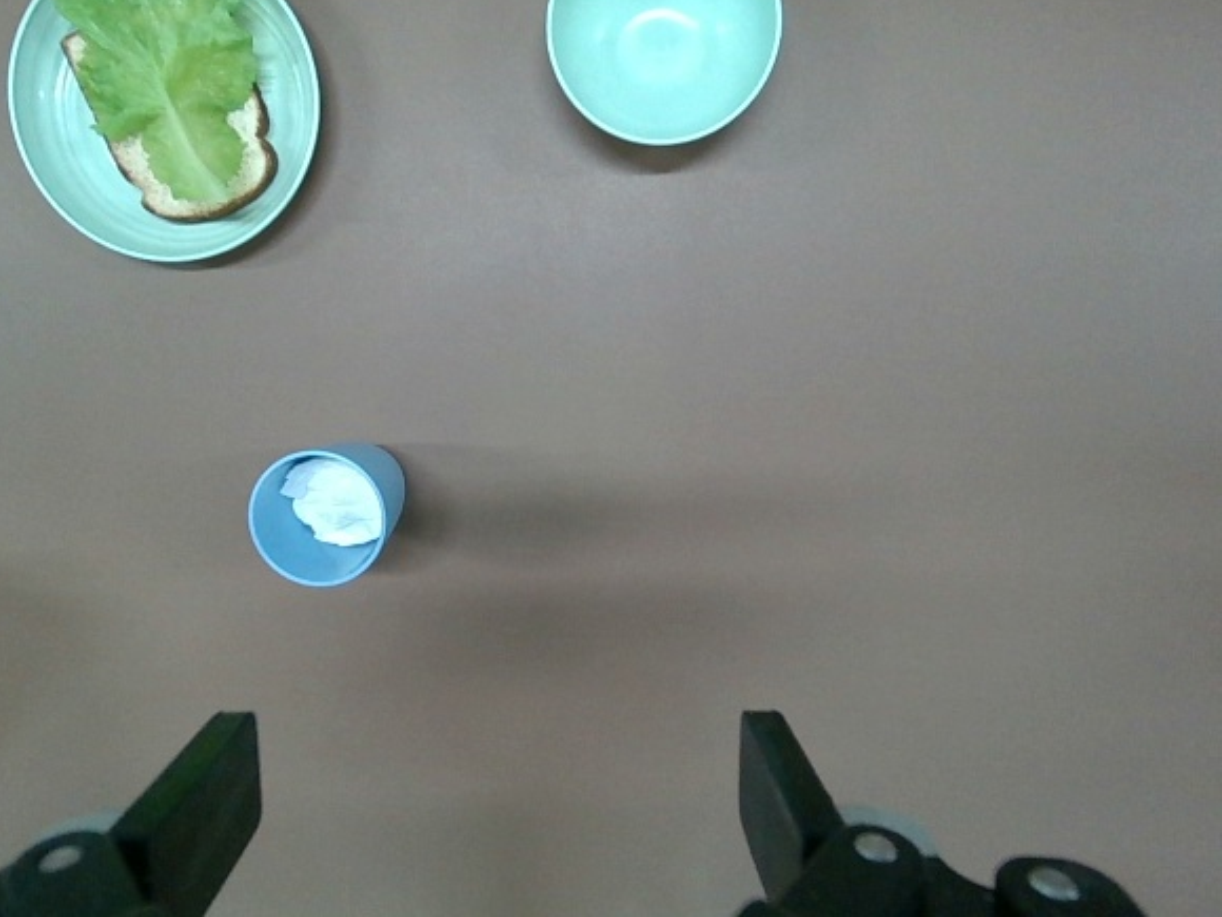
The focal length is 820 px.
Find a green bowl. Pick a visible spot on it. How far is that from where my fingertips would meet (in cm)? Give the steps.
Where the fingertips would meet: at (503, 729), depth ≈ 16.4 cm
Green bowl: at (666, 1), depth ≈ 49.9 cm
Forward = object depth − fingertip depth = 49.9 − 16.4 = 33.5 cm
Right of the fingertips ≈ 7.9 cm
Down from the fingertips ≈ -32.0 cm
Total distance = √(forward² + right² + down²) = √(33.5² + 7.9² + (-32.0)²) = 47.0 cm
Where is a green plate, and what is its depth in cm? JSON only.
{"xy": [68, 159], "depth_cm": 52.4}
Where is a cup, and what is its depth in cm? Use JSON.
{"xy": [306, 559], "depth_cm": 49.7}
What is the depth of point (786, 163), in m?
0.52
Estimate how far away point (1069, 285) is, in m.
0.53
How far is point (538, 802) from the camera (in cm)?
58.4
